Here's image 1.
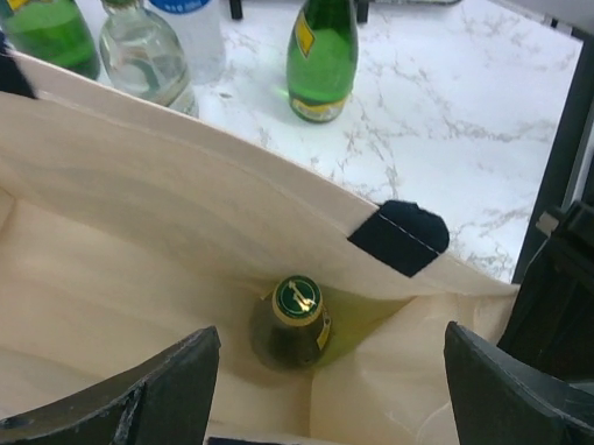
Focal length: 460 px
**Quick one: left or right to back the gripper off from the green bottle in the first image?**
right

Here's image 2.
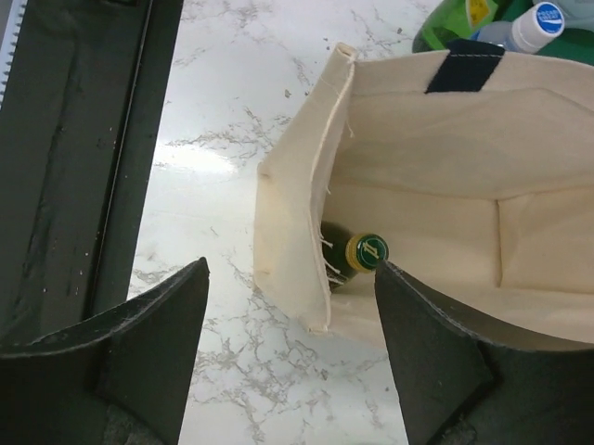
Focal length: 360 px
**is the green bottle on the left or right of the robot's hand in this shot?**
right

